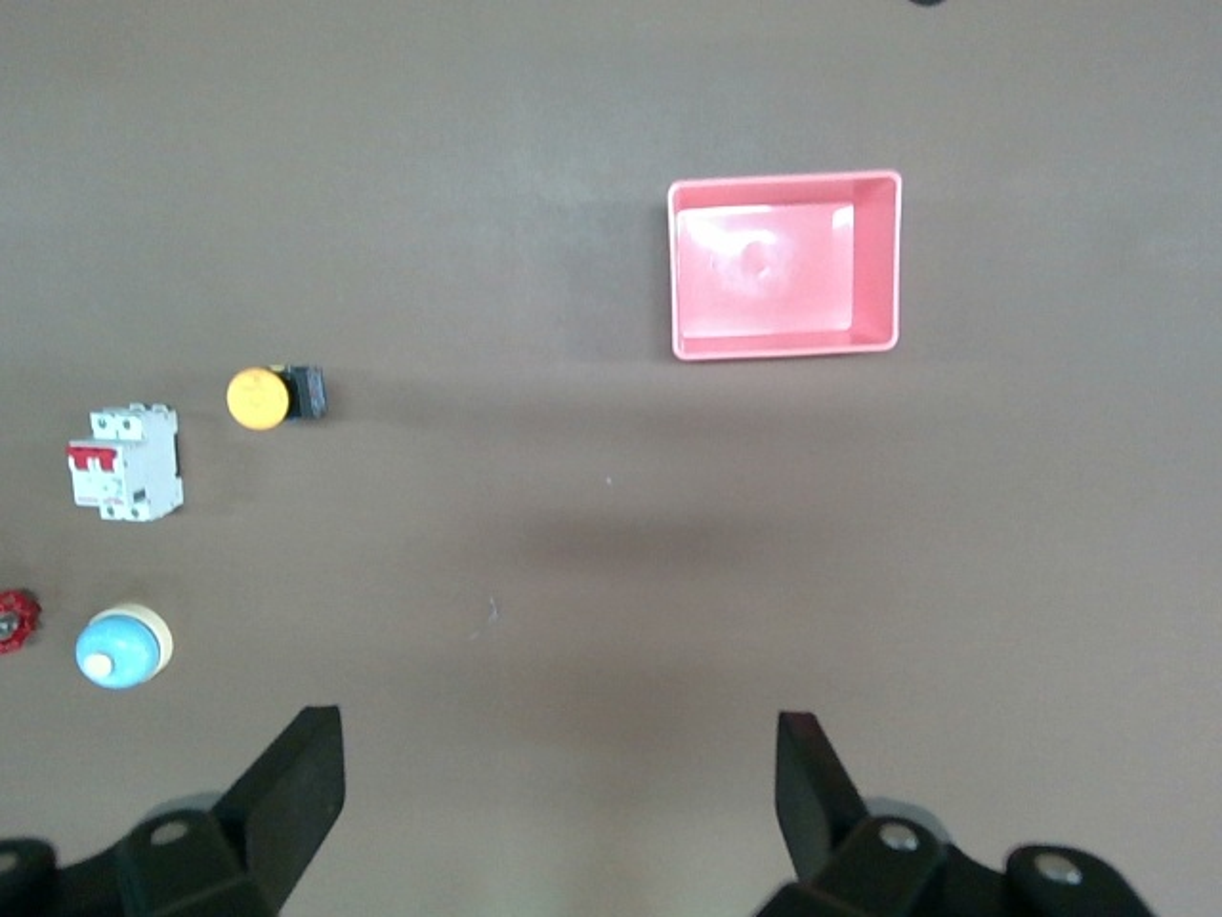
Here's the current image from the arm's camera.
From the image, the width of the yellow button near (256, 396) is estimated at 3.9 cm.
